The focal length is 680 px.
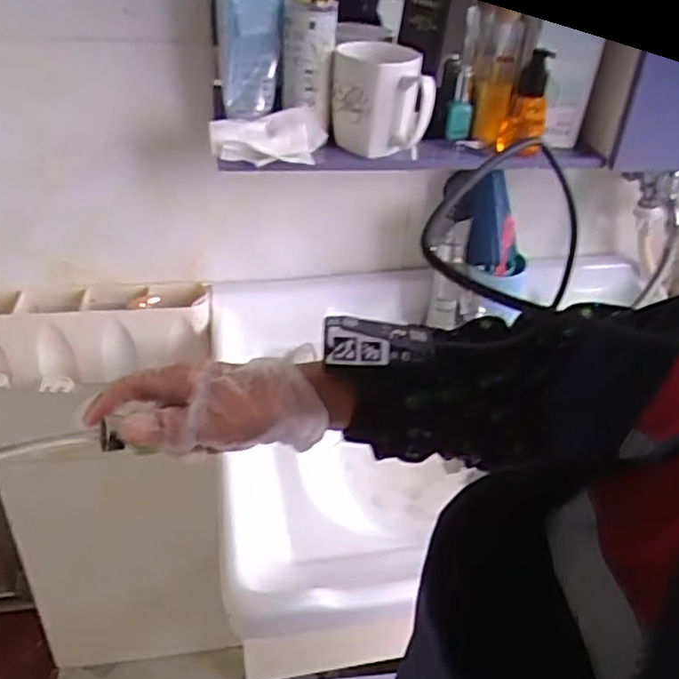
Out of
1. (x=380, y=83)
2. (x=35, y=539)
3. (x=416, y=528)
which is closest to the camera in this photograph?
(x=380, y=83)

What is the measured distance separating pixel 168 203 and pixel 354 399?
47.0 centimetres

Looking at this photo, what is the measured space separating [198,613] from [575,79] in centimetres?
111.9

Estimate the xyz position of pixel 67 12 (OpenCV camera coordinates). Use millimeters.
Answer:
(-325, -391, 822)

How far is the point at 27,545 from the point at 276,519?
2.450ft

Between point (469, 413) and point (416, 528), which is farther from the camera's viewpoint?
point (416, 528)

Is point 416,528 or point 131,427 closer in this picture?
point 131,427

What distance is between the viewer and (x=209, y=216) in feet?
2.627

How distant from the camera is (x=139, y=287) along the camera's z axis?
87.8cm

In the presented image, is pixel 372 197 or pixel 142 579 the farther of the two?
pixel 142 579

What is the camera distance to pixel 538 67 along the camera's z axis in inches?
27.85

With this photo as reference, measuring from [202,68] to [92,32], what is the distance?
0.175 m

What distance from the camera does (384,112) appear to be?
0.695 metres

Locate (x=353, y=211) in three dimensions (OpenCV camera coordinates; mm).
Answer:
(16, -151, 809)

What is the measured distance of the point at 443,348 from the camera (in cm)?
42.7

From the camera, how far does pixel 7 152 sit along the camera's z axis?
0.769 m

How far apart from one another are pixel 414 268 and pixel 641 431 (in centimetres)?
64.3

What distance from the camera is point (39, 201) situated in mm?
809

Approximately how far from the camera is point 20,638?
1.352 m

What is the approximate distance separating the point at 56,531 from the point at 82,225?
611mm

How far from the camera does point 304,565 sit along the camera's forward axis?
0.623m

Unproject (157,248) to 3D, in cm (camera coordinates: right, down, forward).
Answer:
(-22.5, -11.3, 84.9)

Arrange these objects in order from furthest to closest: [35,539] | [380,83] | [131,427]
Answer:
[35,539] > [380,83] > [131,427]
